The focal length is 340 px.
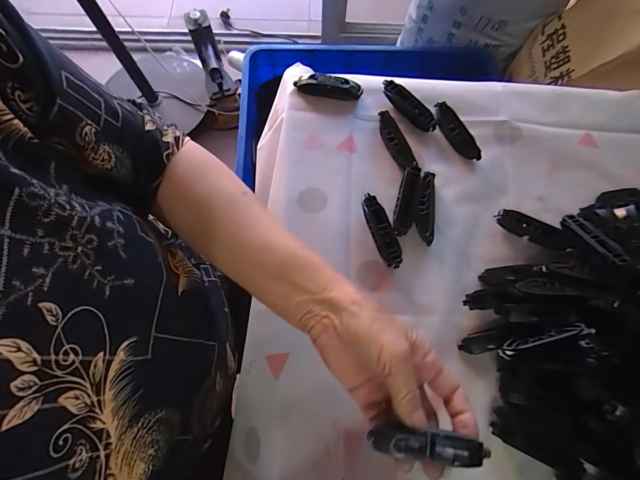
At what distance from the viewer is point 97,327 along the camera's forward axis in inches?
8.79

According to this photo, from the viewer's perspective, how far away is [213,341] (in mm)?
350

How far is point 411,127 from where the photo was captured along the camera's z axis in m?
0.40

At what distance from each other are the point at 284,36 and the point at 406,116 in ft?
3.07

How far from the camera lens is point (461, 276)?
1.150 ft

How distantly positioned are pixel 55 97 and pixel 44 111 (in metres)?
0.01

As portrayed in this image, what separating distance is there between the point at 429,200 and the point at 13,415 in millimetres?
356

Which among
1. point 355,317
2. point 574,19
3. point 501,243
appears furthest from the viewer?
point 574,19

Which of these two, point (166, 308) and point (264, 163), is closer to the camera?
point (166, 308)

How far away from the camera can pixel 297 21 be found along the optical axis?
46.61 inches

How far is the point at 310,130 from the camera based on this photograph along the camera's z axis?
1.311ft

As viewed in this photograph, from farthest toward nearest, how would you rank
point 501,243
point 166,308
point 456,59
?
point 456,59, point 501,243, point 166,308

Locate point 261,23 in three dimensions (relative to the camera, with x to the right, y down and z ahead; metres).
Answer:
(-0.206, -0.769, 1.211)

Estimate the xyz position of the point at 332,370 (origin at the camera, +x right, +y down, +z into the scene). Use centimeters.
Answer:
(1.1, 10.7, 27.9)

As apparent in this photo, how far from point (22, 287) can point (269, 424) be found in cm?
22.8

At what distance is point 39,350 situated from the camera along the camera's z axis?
18.7 centimetres

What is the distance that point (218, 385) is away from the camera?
0.36 meters

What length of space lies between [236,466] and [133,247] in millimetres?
239

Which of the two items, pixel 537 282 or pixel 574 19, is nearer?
pixel 537 282

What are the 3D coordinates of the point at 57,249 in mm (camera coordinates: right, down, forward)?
(-152, 5, 197)

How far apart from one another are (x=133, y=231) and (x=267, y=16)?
1.24 m

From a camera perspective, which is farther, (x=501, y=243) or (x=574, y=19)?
(x=574, y=19)

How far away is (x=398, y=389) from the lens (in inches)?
9.52
